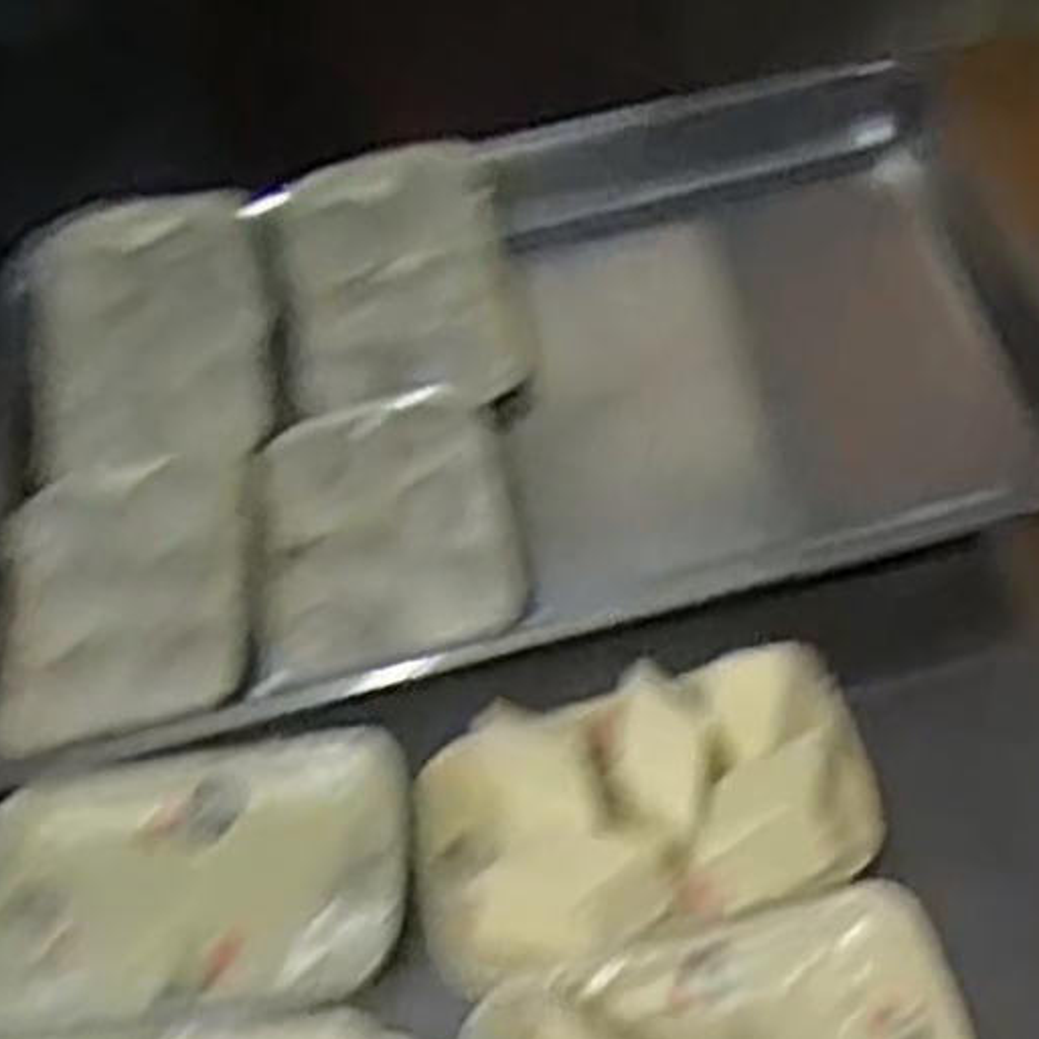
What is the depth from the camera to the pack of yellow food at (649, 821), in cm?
64.4
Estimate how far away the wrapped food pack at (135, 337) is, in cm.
88.6
